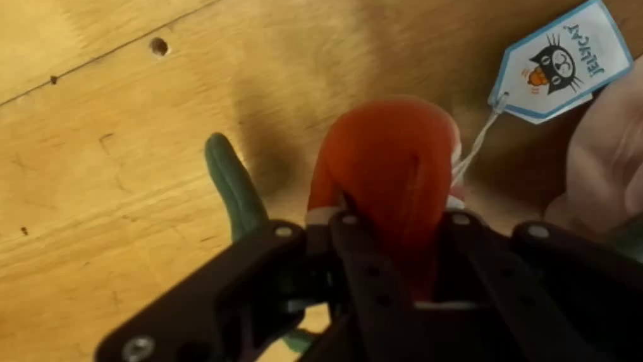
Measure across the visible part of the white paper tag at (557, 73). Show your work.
Real size ≈ 3.5 cm
Endpoints: (533, 32), (577, 106)
Size in the image = √((577 − 533)² + (106 − 32)²) = 86 px
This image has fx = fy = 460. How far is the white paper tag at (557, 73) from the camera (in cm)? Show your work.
Depth = focal length × real size ÷ size in the image = 460 × 3.5 ÷ 86 = 18.7 cm
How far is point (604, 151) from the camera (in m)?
0.18
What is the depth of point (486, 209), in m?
0.22
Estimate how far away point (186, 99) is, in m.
0.24
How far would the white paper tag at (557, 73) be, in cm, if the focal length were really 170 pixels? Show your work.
Depth = focal length × real size ÷ size in the image = 170 × 3.5 ÷ 86 = 6.9 cm
